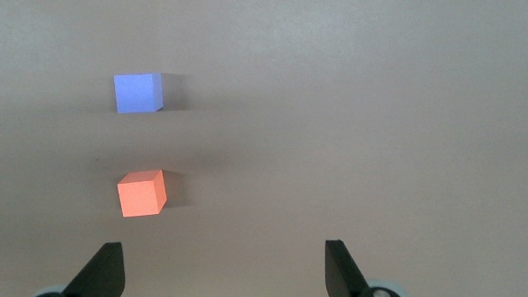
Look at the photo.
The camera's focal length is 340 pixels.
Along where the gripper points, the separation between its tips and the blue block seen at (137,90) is 38.8 centimetres.
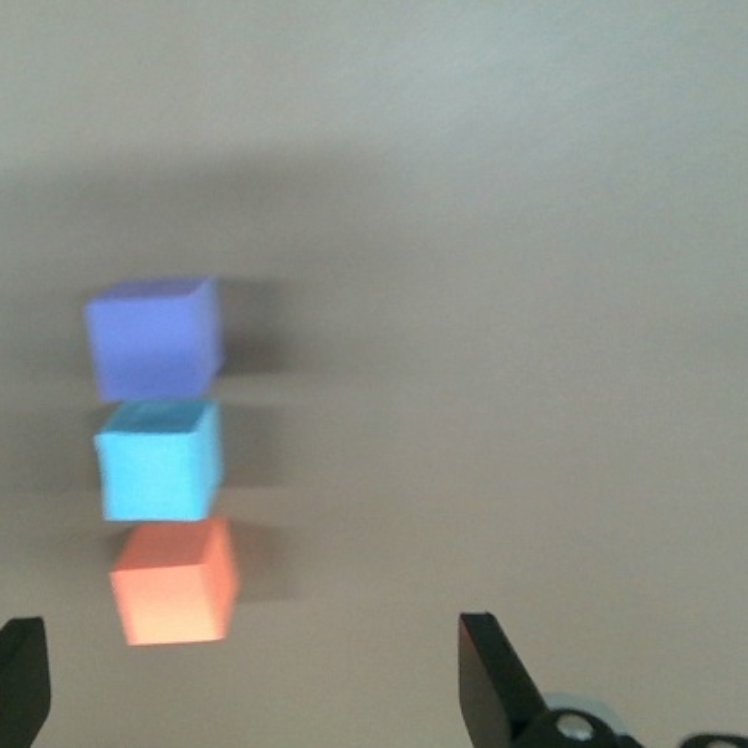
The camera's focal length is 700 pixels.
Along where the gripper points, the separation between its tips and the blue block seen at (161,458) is 24.0 centimetres.
